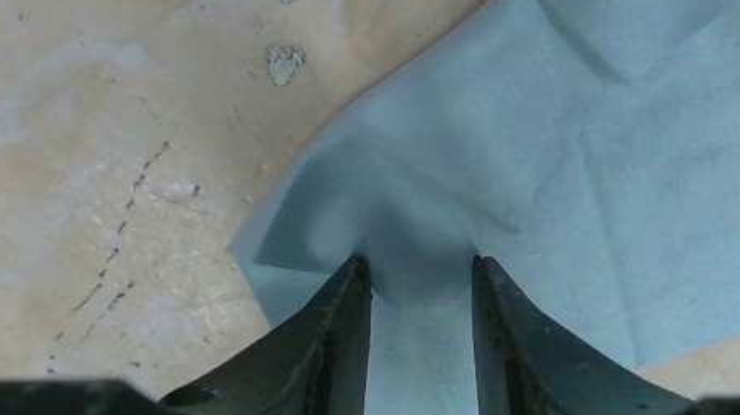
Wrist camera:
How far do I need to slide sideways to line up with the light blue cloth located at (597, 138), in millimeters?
Roughly 40 millimeters right.
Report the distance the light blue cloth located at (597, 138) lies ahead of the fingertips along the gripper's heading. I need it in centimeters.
2.2 centimeters in the pointing direction.
